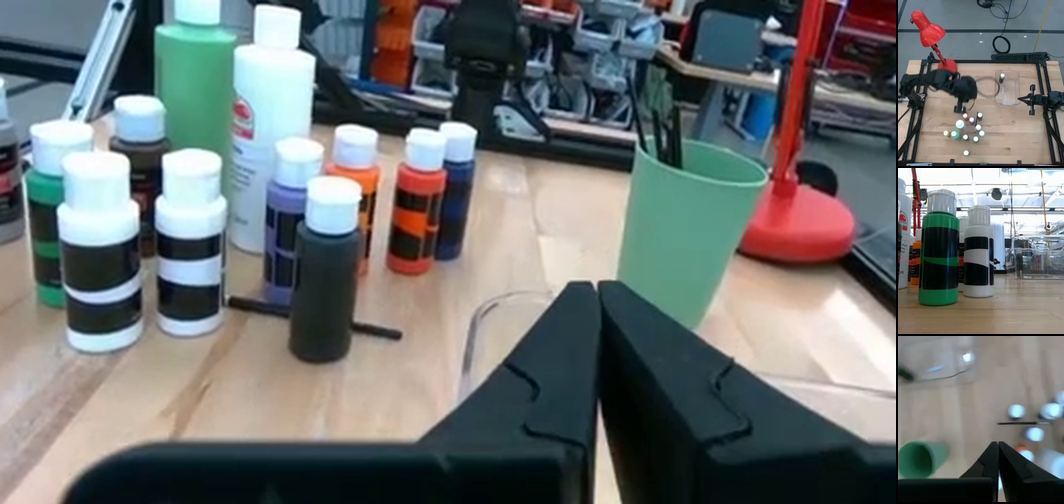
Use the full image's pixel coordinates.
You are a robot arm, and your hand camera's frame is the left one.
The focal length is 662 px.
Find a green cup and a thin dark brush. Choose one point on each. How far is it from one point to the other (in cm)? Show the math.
Green cup: pixel (691, 232), depth ≈ 40.8 cm
Thin dark brush: pixel (376, 330), depth ≈ 39.4 cm
Offset in the image plane ≈ 20.0 cm
Depth offset = 40.8 - 39.4 = 1.4 cm
Distance = √(offset in the image plane² + depth offset²) = √(20.0² + 1.4²) = 20.0 cm
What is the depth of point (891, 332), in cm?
51.6
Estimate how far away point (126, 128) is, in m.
0.389
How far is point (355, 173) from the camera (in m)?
0.419
